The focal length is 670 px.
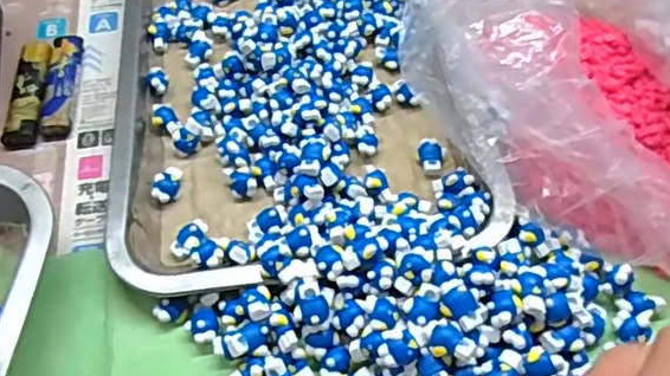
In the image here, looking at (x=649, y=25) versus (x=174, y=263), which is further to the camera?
(x=649, y=25)

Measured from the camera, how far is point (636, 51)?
0.403 m

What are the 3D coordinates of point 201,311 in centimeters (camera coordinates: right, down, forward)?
(-6.5, 6.0, 33.0)

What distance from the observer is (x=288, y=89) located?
0.390 metres

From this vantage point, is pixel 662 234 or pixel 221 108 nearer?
pixel 662 234

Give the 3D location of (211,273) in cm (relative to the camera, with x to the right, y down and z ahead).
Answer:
(-6.1, 4.2, 33.1)

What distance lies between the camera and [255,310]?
12.39 inches

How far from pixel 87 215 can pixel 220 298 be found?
100mm

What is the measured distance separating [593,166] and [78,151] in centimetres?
28.7

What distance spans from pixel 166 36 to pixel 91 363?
0.721ft

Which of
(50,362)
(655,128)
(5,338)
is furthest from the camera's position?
(655,128)

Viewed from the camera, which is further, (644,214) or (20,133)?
(20,133)

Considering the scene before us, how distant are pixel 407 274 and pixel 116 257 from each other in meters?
0.143

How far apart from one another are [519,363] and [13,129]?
0.310m

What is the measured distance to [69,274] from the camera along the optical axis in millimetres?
349

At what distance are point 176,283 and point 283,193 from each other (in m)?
0.078

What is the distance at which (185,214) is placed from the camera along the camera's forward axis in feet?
1.223

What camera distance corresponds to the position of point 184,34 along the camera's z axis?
44.0 cm

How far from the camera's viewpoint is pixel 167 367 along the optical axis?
0.322m

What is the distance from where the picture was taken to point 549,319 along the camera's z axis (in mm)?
310

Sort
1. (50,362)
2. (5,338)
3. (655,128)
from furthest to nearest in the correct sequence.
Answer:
(655,128)
(50,362)
(5,338)

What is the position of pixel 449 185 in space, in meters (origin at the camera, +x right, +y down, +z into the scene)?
(0.061, -0.002, 0.367)

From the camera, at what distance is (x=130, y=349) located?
1.074 ft
